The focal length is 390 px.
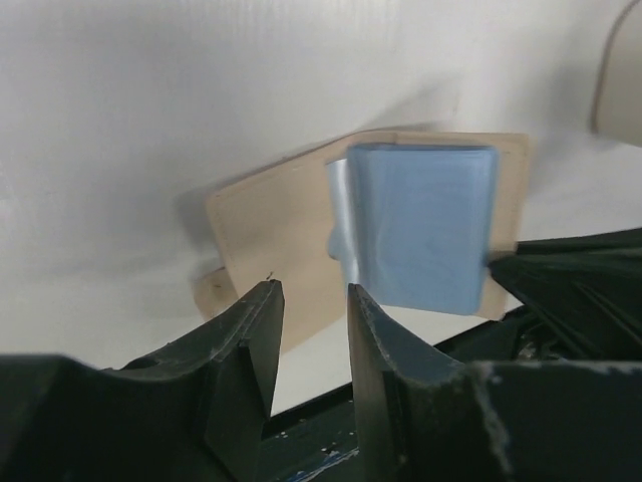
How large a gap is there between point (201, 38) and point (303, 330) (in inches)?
6.27

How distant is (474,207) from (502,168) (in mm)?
20

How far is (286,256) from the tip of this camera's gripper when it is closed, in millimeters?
55

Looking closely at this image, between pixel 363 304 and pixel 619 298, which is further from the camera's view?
pixel 619 298

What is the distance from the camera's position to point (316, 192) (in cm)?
19.4

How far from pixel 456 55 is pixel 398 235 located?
0.323 ft

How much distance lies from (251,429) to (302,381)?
17.5 centimetres

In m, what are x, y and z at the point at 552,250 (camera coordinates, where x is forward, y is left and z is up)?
(0.182, -0.109, -0.003)

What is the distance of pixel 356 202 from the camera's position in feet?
0.66

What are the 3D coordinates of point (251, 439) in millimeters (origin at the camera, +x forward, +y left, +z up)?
(89, 16, -45)

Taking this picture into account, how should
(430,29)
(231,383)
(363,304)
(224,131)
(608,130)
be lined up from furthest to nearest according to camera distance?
(608,130) > (430,29) > (224,131) > (363,304) > (231,383)

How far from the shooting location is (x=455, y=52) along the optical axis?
200 millimetres

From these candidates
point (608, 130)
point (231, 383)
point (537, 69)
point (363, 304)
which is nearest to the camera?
point (231, 383)

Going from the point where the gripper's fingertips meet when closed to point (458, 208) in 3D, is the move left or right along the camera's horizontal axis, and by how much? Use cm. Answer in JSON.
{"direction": "right", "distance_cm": 6.7}

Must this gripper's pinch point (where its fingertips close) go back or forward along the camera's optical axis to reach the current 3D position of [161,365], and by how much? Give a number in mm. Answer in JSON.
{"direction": "back", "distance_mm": 80}

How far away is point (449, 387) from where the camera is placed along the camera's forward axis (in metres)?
0.03

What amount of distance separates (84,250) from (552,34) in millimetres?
274

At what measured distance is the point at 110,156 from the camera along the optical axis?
0.15 metres

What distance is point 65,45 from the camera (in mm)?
126

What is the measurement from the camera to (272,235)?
0.19 metres

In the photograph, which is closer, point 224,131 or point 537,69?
point 224,131

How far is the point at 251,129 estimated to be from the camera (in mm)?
166

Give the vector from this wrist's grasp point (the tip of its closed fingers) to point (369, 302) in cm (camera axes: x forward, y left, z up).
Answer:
(-3.4, -1.9, -0.1)

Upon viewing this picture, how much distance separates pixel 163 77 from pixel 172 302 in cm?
9.8

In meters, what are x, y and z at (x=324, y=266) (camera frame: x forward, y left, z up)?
(0.218, -0.001, -0.012)

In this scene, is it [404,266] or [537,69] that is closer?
[404,266]

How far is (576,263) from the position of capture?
0.17m
